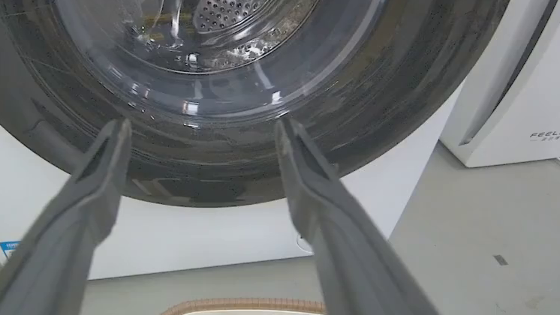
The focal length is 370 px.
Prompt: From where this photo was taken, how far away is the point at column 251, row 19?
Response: Around 40.1 cm.

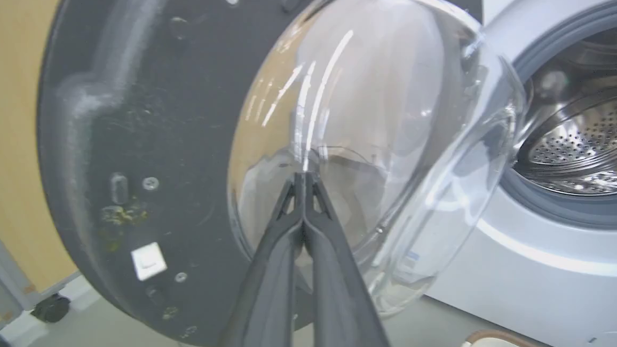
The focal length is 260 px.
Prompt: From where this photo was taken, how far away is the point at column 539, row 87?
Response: Around 63.5 cm.

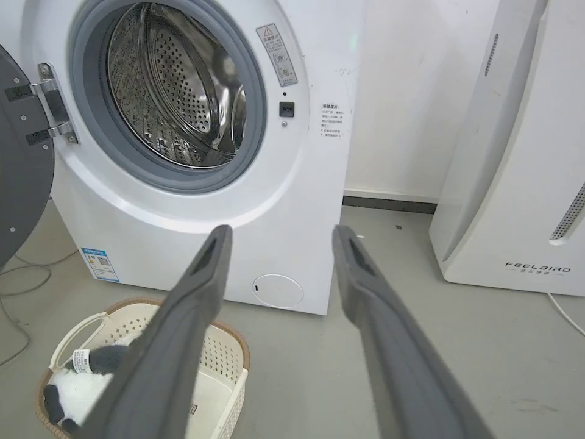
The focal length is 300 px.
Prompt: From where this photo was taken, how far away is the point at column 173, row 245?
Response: Around 63.4 cm.

